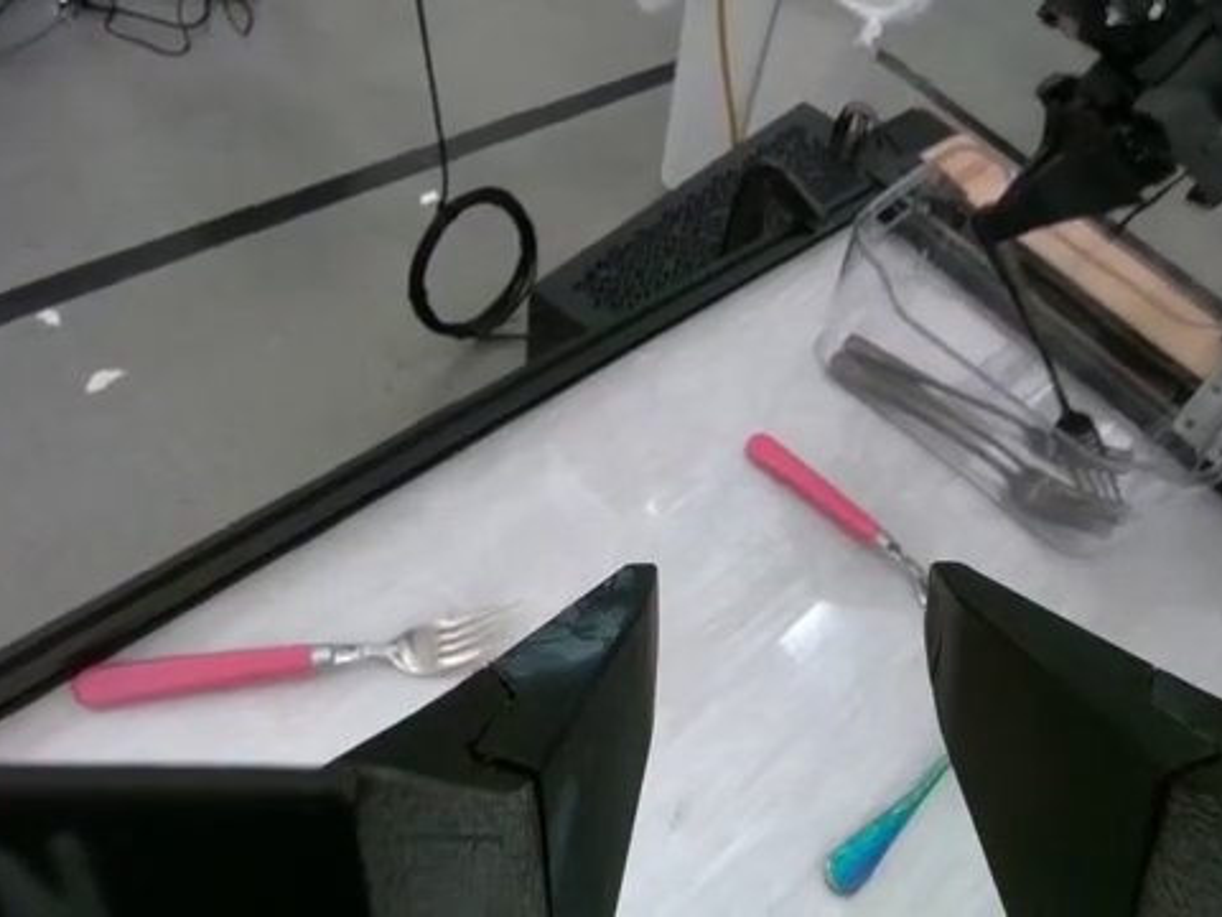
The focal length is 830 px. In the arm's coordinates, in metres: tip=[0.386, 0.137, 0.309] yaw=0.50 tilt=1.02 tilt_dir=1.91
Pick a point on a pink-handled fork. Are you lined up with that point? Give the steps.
Pink-handled fork: at (268, 671)
Where the gripper would land, going straight down: below the image
Offset right in the image ≈ -0.142 m
Offset up in the image ≈ 0.100 m
Image right, in the arm's axes = (cos(yaw), sin(yaw)) = (cos(0.50), sin(0.50)) = (0.878, 0.479)
Image up, in the arm's axes = (-sin(yaw), cos(yaw)) = (-0.479, 0.878)
Move = offset right × image right + offset up × image up = -0.142 × (0.878, 0.479) + 0.100 × (-0.479, 0.878) = (-0.173, 0.020) m
Goal = tip + move = (0.386, 0.137) + (-0.173, 0.020) = (0.213, 0.157) m
Length of the move = √((-0.173)² + 0.020²) = 0.174 m
Lined up (within 0.02 m)? 0.174 ≥ 0.02, so no
